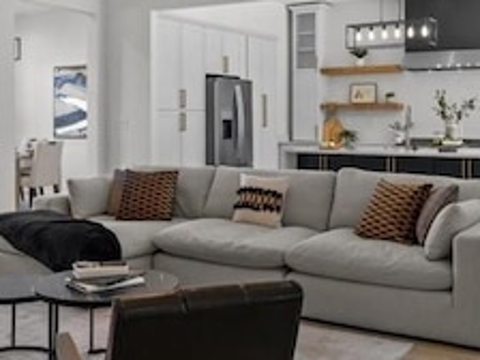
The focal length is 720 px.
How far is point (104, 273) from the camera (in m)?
3.326
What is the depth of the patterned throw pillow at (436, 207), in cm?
428.9
